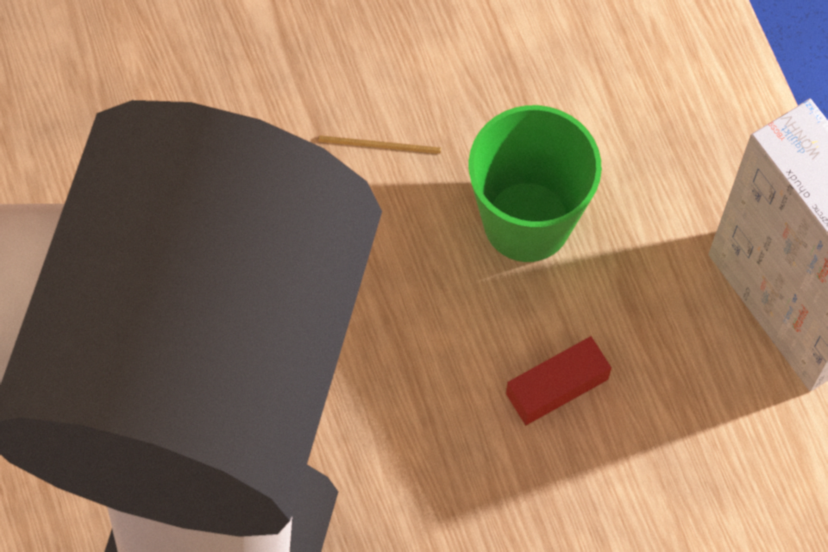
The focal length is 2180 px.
- Quick one: depth of the cup seen at <533, 179>?
A) 123.3 cm
B) 201.0 cm
C) 534.0 cm
D) 327.6 cm
- A
- For pixel <323, 495> and pixel <741, 273>, which is farther from the camera?
A) pixel <741, 273>
B) pixel <323, 495>
- A
- What's the distance to the block seen at <558, 380> from the camera position?
A) 27.4 cm
B) 44.6 cm
C) 72.4 cm
D) 117.6 cm
- D
- Depth to pixel <732, 237>, please.
A) 117.5 cm
B) 54.6 cm
- A
- Please report the distance between the lens and pixel <822, 385>.
A) 200.8 cm
B) 71.5 cm
C) 42.6 cm
D) 119.8 cm
- D
- How far does pixel <568, 355> lie from the point of view of this shot?
A) 11.9 cm
B) 25.6 cm
C) 118.1 cm
D) 55.0 cm
- C
- So how far away from us is pixel <387, 228> in this picture?
A) 123.0 cm
B) 82.2 cm
- A
